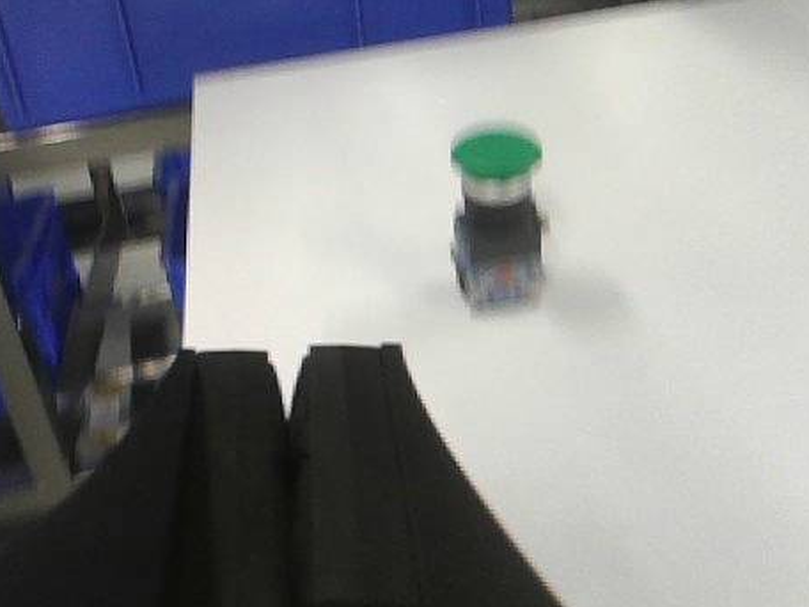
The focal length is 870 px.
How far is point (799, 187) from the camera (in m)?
0.442
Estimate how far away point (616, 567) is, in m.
0.283
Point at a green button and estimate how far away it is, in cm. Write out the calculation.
Position in the image: (494, 153)
Opposite edges: (453, 154), (540, 154)
Span in the image = 540 - 453 = 87 px
Physical span: about 3.5 cm
Distance = focal length * physical span / span in the image = 870 * 3.5 / 87 = 35.0 cm
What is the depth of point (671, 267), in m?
0.404
